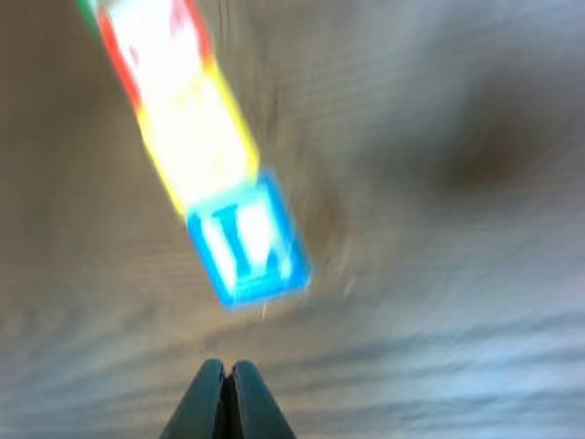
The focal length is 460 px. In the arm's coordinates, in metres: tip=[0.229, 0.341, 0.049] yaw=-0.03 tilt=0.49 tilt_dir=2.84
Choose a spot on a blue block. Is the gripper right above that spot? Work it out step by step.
Blue block: at (244, 233)
Going straight down, the gripper lands at: (315, 273)
Offset right in the picture: about -0.011 m
Offset up in the picture: about 0.021 m
Picture right, in the arm's axes = (cos(yaw), sin(yaw)) = (cos(-0.03), sin(-0.03)) = (1.000, -0.030)
Picture up, in the arm's axes = (-sin(yaw), cos(yaw)) = (0.030, 1.000)
Move = offset right * picture right + offset up * picture up = -0.011 * (1.000, -0.030) + 0.021 * (0.030, 1.000) = (-0.010, 0.021) m
New position = tip + move = (0.229, 0.341) + (-0.010, 0.021) = (0.219, 0.362) m
Length of the move = sqrt((-0.010)^2 + 0.021^2) = 0.023 m
Lined up (within 0.02 m)? 0.023 >= 0.02, so no
